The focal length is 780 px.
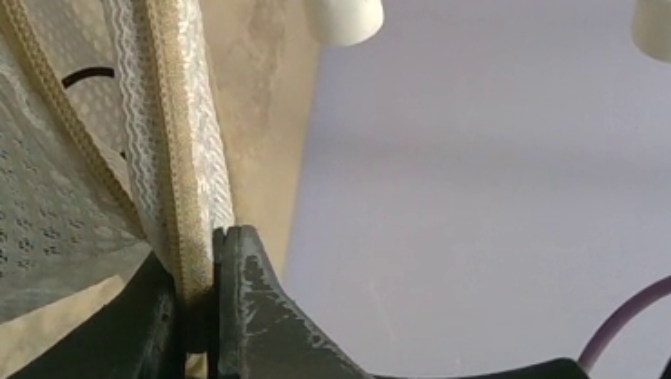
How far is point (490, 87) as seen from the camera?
798 millimetres

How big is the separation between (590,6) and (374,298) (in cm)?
36.2

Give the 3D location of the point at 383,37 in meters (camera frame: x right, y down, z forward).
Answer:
(0.050, -0.165, 0.839)

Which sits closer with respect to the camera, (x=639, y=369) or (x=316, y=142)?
(x=639, y=369)

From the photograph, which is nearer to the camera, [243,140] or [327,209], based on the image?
[243,140]

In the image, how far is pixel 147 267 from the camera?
0.403 feet

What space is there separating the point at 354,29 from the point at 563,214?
1.449 feet

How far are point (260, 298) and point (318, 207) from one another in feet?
2.291

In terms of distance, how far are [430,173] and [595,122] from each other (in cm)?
16.2

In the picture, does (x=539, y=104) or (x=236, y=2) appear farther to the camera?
(x=539, y=104)

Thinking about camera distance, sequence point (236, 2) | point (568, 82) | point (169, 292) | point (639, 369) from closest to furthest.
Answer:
point (169, 292) → point (236, 2) → point (639, 369) → point (568, 82)

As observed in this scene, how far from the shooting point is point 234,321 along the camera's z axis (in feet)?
0.319

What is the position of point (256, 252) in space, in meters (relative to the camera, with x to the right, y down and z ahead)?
(-0.013, 0.010, 0.128)

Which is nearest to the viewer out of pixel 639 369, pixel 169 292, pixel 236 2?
pixel 169 292

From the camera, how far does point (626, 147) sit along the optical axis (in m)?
0.753

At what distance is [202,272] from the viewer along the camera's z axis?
0.367 ft

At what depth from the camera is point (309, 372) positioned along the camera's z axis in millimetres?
85

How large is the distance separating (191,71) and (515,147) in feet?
2.302

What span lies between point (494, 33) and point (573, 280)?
0.257 metres

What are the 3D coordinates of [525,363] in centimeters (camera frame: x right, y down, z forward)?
(16.4, 15.2, 72.6)

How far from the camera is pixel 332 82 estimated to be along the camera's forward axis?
83.9cm

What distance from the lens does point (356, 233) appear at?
792mm

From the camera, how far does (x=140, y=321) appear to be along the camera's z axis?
10.0cm
